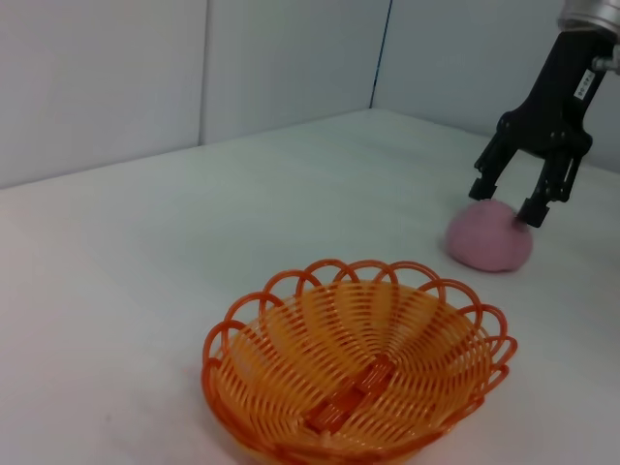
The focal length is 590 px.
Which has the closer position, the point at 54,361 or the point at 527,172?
the point at 54,361

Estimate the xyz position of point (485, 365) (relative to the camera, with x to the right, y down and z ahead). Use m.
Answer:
(0.090, 0.064, 0.292)

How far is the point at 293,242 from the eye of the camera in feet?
1.484

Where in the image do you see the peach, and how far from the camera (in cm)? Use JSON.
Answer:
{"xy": [488, 238], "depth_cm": 43.4}

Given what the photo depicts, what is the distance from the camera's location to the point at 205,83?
0.600 meters

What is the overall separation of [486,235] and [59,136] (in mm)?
350

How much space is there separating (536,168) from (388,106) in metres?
0.247

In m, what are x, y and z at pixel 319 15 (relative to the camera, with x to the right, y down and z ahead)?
(0.019, -0.263, 0.706)

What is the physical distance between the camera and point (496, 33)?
2.566 feet

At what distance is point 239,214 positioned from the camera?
486 millimetres

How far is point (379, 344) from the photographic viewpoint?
33.3 cm

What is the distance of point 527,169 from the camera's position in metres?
0.721

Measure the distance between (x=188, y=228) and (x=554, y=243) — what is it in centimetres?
31.5

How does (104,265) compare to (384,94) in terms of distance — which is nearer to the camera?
(104,265)

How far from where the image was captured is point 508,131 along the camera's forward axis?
45.2cm

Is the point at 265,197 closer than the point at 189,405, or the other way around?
the point at 189,405

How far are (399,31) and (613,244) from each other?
45.1 cm

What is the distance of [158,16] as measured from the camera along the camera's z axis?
0.523 m
